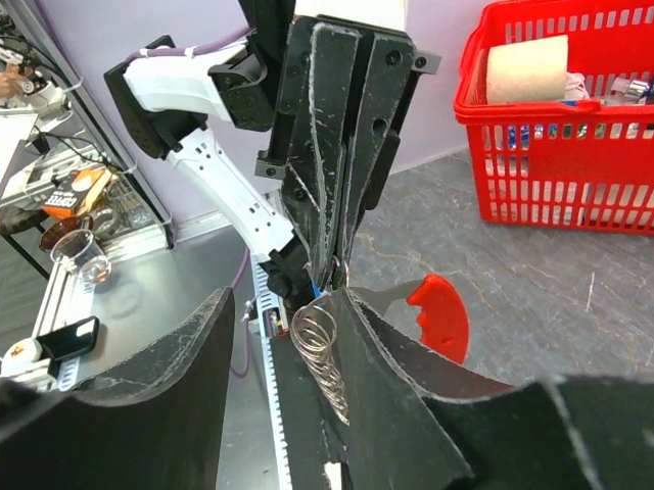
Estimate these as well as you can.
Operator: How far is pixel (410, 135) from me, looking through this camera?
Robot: approx. 91.8 centimeters
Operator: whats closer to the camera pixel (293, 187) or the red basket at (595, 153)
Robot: pixel (293, 187)
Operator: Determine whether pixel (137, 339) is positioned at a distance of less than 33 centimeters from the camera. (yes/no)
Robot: no
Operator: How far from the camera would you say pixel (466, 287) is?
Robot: approx. 67.8 centimeters
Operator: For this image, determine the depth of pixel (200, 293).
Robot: approx. 79.2 centimeters
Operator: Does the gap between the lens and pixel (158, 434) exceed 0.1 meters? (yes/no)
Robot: no
